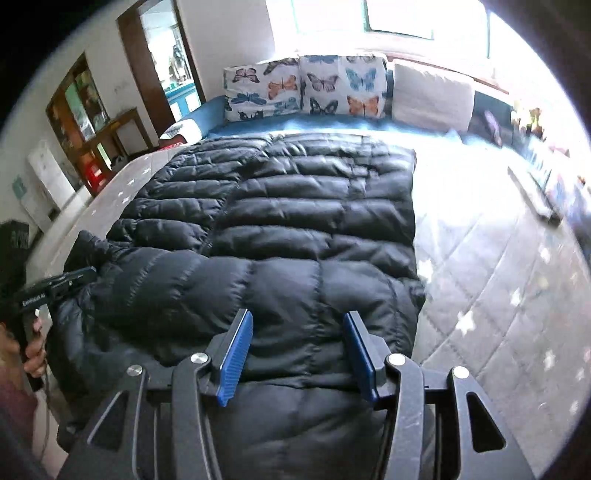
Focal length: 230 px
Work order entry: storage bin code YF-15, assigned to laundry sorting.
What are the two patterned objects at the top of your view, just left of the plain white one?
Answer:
They are white cushions printed with colourful butterflies.
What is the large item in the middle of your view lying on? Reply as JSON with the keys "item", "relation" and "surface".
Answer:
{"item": "black puffer garment", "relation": "on", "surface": "grey quilted cover with white stars"}
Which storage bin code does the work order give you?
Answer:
The storage bin code is YF-15.
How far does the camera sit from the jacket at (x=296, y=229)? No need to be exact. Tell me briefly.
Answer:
Roughly 0.23 meters.
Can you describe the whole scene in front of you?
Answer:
A black puffer garment is spread out on a grey quilted cover with a star pattern, with two blue-tipped gripper fingers in front of it. Cushions rest at the far end below a bright window, and a doorway and wooden furniture stand in the background on the left. At the left edge, a person's hand is holding a black device.
